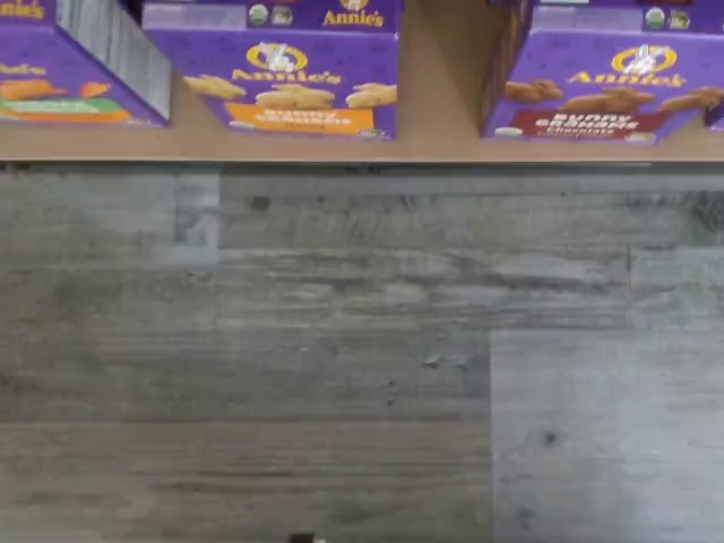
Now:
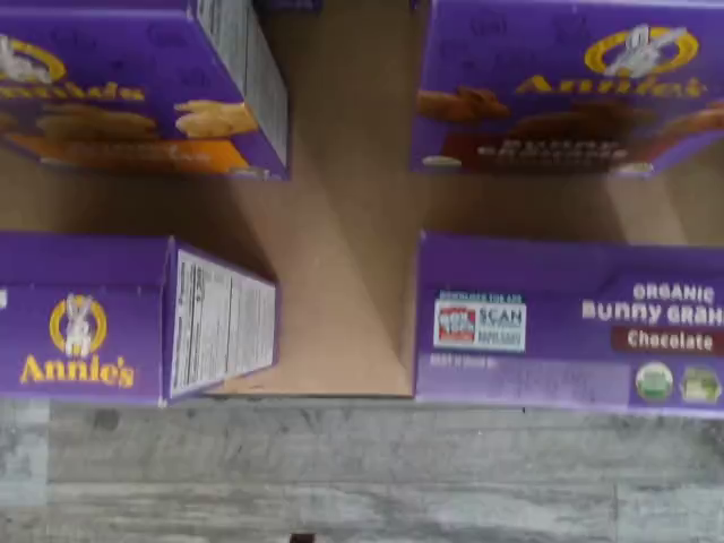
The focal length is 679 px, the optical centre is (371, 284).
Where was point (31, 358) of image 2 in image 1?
[328, 12]
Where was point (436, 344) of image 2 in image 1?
[542, 1]
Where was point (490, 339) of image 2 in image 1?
out of view
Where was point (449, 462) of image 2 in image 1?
[508, 232]
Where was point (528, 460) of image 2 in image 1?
[565, 230]
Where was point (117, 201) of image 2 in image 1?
hidden
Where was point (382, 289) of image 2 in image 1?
[467, 86]
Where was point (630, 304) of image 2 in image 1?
out of view
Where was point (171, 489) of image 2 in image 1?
[307, 252]
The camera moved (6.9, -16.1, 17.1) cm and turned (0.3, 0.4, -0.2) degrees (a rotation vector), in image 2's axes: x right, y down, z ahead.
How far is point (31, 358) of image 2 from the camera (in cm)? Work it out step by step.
In image 1: (328, 12)
Lens distortion: small
Without the rotation = (328, 12) rotated by (-0.3, -0.4, 0.2) degrees = (324, 16)
Disparity in y = 16 - 358 = -342 px
Pixels from centre = 16 - 284 = -268 px
Depth = (focal length * move down - pixels from centre * move ahead) / disparity = (679 * (-16.1) - (-268) * 17.1) / (-342) = (-10931.9 - (-4582.8)) / (-342) = -6349.1 / (-342) = 18.6 cm
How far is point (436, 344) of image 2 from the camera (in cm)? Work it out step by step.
In image 1: (542, 1)
Lens distortion: small
Without the rotation = (542, 1) rotated by (-0.3, -0.4, 0.2) degrees = (538, 6)
Disparity in y = 6 - 344 = -338 px
Pixels from centre = 6 - 284 = -278 px
Depth = (focal length * move down - pixels from centre * move ahead) / disparity = (679 * (-16.1) - (-278) * 17.1) / (-338) = (-10931.9 - (-4753.8)) / (-338) = -6178.1 / (-338) = 18.3 cm
